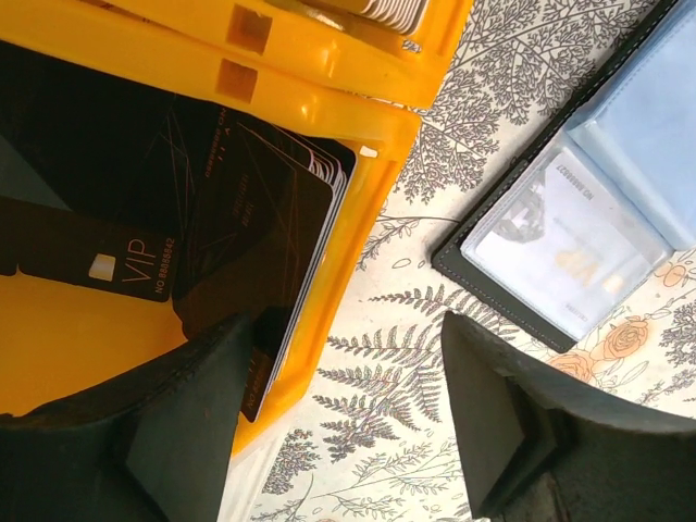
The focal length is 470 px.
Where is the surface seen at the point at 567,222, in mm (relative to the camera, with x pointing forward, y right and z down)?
(202, 96, -17)

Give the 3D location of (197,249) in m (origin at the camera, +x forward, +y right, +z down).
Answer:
(0.172, -0.055, -0.004)

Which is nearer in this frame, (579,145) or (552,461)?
(552,461)

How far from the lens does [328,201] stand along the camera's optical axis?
0.11 meters

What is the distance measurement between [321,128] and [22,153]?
4.78 inches

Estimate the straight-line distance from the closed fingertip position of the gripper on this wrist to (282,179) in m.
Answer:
0.05

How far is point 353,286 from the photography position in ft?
0.69

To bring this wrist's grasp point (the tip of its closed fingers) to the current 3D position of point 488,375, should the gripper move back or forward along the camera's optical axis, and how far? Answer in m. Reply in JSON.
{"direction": "back", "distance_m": 0.049}

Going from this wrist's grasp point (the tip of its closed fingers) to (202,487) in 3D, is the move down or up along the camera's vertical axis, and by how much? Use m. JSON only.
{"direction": "down", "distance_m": 0.029}

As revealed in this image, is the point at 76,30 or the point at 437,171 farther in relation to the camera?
the point at 437,171

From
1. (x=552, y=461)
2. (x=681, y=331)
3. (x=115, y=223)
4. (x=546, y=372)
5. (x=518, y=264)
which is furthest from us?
(x=681, y=331)

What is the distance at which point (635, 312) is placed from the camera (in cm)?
24.7

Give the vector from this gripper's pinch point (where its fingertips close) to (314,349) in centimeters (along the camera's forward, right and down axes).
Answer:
(1.4, -1.2, 1.1)

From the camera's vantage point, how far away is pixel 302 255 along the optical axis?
123 millimetres

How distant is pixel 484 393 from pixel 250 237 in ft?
0.26

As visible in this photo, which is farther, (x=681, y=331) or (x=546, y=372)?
(x=681, y=331)

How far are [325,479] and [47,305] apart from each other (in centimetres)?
17.7

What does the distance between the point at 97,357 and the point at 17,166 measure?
70 millimetres

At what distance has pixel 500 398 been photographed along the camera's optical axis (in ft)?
0.30

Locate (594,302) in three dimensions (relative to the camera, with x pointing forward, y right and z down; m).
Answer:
(0.228, 0.122, 0.021)

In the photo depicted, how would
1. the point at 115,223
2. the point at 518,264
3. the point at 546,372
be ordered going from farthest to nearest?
1. the point at 518,264
2. the point at 115,223
3. the point at 546,372

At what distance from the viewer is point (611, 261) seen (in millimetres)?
217

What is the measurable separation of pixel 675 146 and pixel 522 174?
0.07 metres

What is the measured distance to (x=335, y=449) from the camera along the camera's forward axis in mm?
260

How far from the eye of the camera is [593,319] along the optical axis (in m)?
0.23

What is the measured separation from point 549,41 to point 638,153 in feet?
0.20

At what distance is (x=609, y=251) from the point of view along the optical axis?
213mm
